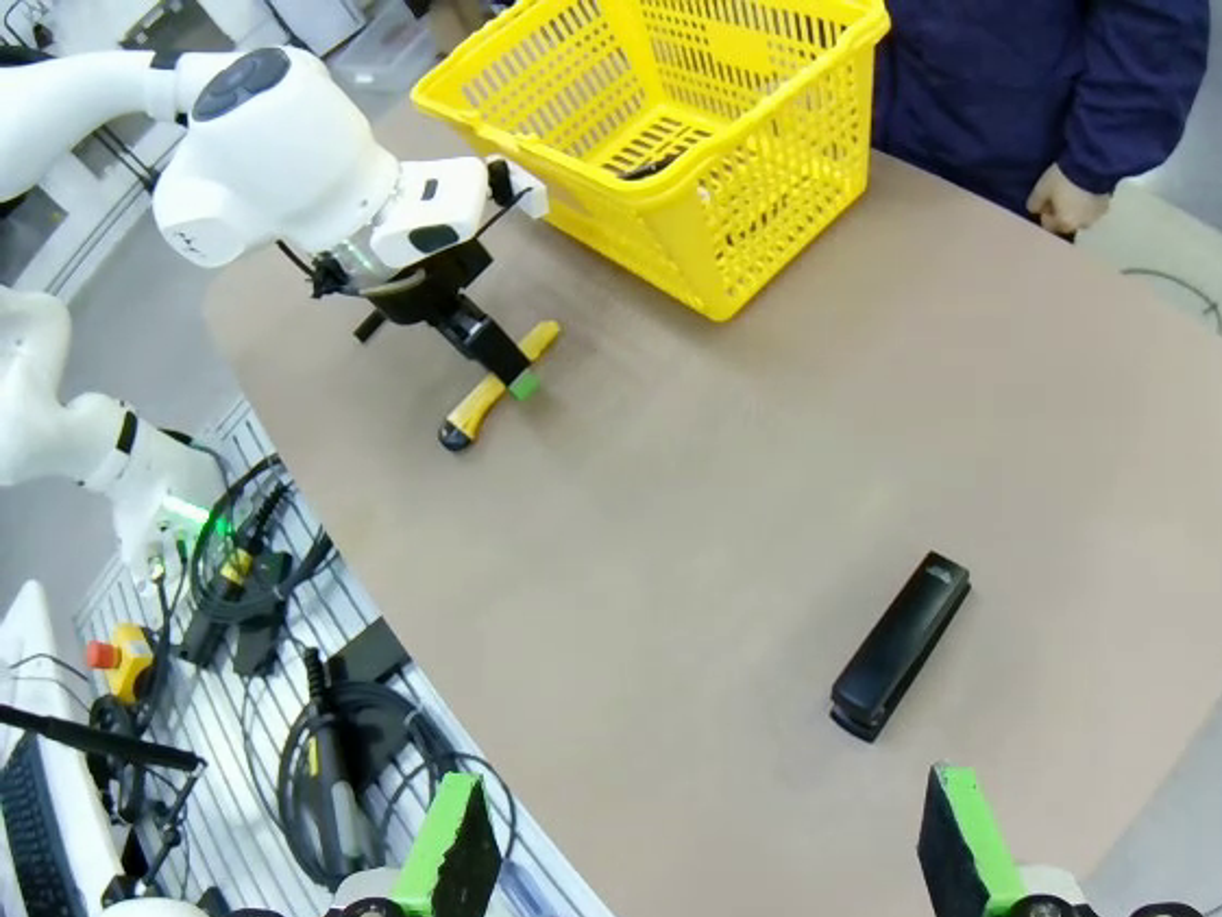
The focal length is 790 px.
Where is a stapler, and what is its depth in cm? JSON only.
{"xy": [900, 645], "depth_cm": 43.8}
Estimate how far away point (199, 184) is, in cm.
37.2
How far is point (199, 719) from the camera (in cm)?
75.8
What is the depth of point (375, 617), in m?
0.694
